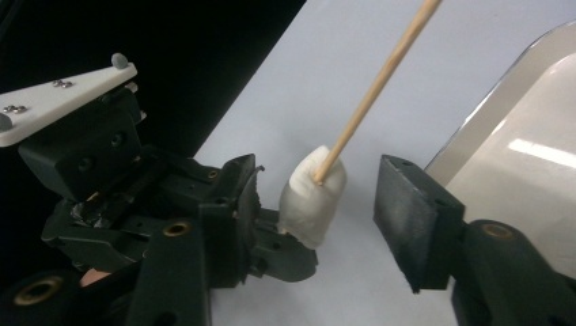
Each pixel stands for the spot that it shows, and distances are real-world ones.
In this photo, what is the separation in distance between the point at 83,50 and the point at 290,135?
2.558 feet

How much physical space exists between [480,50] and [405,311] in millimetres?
179

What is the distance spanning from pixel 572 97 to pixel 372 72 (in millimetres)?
141

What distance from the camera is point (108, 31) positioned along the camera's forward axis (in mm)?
781

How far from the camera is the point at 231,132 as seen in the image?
15.86 inches

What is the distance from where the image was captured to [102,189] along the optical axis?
14.5 centimetres

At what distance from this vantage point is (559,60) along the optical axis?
0.17 meters

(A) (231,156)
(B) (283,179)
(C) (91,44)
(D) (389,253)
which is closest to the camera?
(D) (389,253)

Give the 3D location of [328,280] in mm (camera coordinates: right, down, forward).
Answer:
(29, 83, 208)

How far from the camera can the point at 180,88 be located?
87.6cm

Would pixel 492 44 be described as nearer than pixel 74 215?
No

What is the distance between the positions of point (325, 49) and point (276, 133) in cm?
11.1

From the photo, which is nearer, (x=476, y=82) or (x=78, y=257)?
(x=78, y=257)

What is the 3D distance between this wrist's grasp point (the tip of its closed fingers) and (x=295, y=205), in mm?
12

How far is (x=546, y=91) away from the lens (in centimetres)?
16.4

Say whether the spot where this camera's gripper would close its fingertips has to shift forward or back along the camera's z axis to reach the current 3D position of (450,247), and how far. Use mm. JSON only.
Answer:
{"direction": "back", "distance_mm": 41}

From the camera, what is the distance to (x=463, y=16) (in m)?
0.22

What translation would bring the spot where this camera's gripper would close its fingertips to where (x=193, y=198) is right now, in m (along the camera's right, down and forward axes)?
(-0.056, 0.012, 0.036)

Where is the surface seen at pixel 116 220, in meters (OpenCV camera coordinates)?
(-0.080, 0.027, 0.138)

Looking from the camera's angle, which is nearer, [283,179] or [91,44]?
[283,179]

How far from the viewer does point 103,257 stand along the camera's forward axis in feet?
0.45

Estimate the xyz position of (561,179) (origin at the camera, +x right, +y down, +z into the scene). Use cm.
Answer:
(13.4, 0.8, 14.3)

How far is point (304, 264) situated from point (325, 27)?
1.024 feet

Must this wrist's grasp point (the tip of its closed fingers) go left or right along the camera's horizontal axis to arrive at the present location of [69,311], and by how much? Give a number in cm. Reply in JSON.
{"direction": "left", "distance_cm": 4.6}

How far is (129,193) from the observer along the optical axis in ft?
0.48

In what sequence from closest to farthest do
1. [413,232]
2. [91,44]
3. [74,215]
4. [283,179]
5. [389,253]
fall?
[413,232] < [74,215] < [389,253] < [283,179] < [91,44]

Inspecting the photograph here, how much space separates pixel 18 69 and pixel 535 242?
1.08 m
